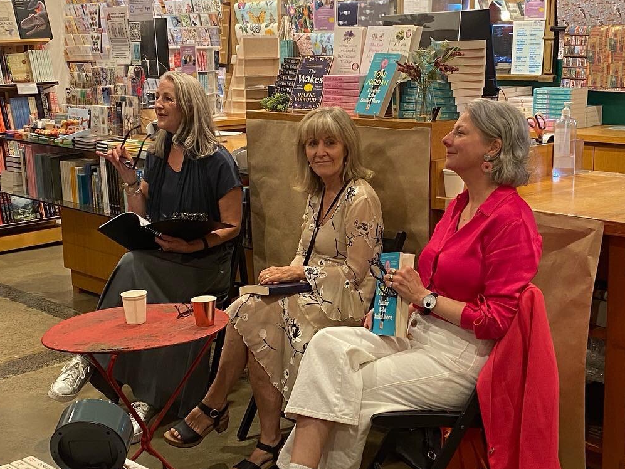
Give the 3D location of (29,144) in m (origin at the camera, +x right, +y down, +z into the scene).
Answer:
(-1.91, -0.61, 6.22)

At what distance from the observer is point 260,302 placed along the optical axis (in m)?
3.50

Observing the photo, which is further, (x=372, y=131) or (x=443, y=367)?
(x=372, y=131)

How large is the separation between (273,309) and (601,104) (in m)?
3.33

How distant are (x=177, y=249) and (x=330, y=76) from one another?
1036mm

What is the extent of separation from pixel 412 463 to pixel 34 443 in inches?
70.4

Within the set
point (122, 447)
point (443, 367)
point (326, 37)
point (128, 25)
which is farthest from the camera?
point (326, 37)

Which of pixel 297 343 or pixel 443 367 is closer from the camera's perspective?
pixel 443 367

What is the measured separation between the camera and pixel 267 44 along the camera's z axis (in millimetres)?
5797

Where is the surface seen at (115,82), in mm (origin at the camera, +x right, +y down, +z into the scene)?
(-1265, -977, 5936)

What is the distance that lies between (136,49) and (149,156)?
1.71 m

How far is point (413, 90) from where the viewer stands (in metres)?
3.65

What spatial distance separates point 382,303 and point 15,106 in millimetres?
5812

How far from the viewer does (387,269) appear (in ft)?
9.77

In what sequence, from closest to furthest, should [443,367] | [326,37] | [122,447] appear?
[122,447] → [443,367] → [326,37]

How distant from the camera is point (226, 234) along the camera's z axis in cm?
418

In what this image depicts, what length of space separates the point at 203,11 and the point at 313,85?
460 centimetres

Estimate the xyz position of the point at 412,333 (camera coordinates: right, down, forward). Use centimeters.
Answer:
(33, 32, 300)

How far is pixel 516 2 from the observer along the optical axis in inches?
242

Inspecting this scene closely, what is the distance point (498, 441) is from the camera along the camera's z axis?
9.00ft

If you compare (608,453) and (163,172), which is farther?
(163,172)

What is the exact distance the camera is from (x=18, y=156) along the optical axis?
6362 mm

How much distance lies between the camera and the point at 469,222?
9.33 feet
